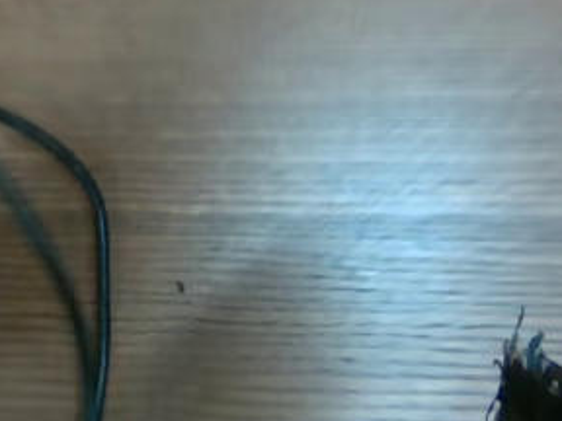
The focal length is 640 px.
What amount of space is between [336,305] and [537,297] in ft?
0.23

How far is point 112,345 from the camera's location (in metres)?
0.22

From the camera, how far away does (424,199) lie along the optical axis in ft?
0.75

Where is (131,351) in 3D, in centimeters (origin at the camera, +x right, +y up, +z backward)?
(-5.2, -4.9, -22.0)

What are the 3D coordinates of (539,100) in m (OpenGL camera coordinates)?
(0.090, 0.040, -0.234)

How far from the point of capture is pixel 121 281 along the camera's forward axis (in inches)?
8.68

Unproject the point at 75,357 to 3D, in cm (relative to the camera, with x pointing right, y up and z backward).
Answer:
(-7.2, -5.1, -21.9)

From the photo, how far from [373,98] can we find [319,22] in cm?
3.4

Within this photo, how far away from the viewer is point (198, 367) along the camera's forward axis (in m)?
0.22

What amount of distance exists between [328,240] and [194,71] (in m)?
0.08

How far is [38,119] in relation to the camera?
219 mm

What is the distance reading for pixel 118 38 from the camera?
0.729 feet

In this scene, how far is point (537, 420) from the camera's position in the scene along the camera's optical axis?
3.65 inches

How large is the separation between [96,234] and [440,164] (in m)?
0.12

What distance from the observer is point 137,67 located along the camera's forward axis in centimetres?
22.2

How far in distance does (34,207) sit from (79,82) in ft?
0.16

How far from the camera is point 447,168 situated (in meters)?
0.23

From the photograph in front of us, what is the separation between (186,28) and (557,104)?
134 millimetres
